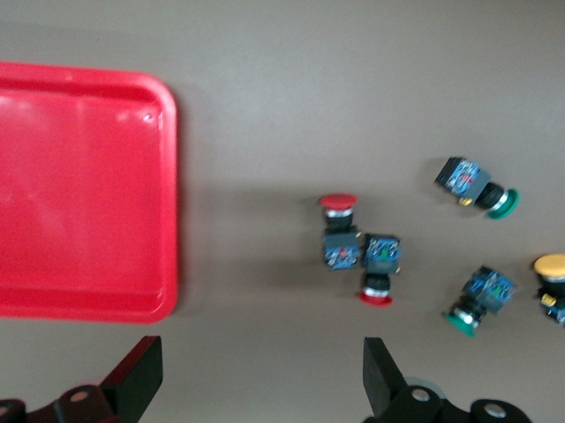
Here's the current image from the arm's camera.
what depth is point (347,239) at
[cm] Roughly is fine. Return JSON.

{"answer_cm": 36}

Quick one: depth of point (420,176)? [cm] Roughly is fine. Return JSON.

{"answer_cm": 38}

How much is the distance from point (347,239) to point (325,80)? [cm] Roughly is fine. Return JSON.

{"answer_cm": 17}

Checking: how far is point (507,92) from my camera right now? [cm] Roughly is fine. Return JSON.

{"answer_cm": 36}

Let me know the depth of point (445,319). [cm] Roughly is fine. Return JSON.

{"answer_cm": 41}

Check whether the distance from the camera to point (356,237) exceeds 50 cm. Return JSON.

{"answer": false}

